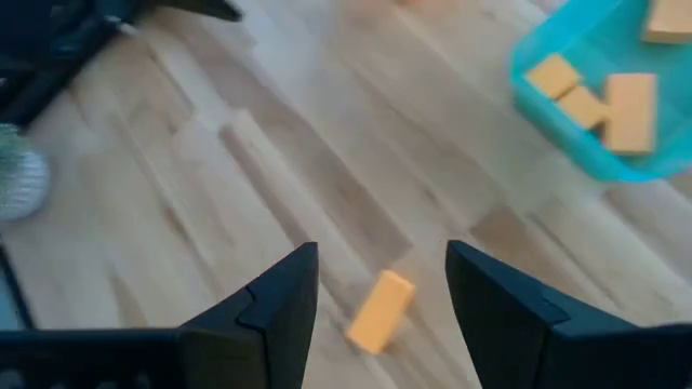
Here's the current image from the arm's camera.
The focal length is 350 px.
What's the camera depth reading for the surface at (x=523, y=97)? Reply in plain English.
Depth: 273 millimetres.

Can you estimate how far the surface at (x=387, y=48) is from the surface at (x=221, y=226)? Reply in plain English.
They're about 249 millimetres apart.

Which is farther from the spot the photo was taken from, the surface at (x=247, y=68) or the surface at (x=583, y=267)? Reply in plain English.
That's the surface at (x=247, y=68).

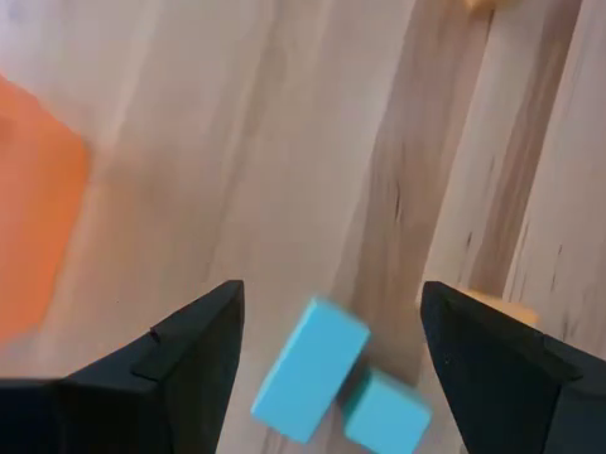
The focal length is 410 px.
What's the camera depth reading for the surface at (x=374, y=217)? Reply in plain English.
Depth: 218 millimetres.

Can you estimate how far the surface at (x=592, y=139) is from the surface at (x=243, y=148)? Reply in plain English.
They're about 188 millimetres apart.

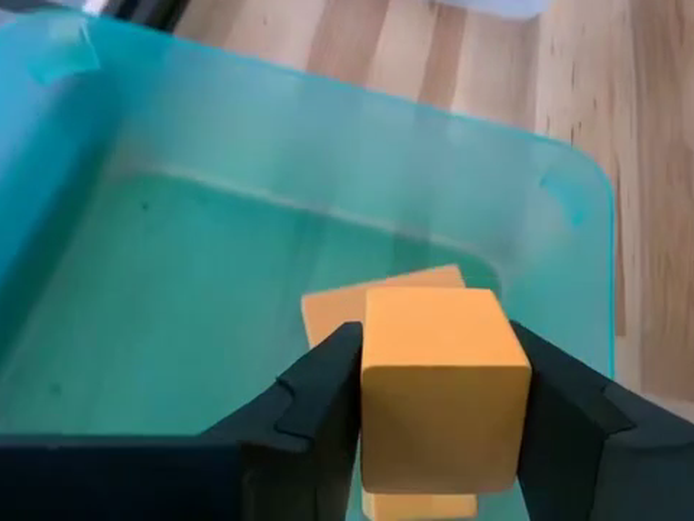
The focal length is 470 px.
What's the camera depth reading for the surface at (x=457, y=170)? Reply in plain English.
Depth: 166 millimetres.

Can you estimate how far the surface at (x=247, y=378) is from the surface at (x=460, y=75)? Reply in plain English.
They're about 181 millimetres apart.

